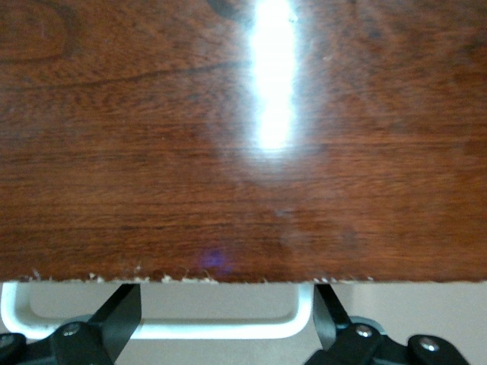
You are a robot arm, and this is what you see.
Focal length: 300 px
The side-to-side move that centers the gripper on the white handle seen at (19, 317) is 4 inches to the left.
